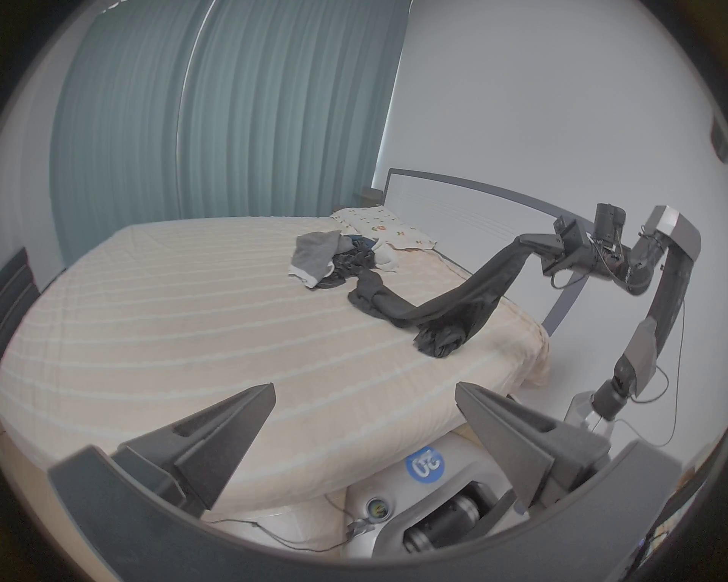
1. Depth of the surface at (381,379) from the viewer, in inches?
14.7 in.
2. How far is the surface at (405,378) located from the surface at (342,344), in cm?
15.6 cm.
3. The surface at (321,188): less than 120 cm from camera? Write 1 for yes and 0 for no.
0
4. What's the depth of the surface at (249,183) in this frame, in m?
1.339 m.
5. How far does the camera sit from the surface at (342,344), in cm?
43.3 cm.
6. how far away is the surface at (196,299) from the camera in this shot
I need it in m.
0.442 m.
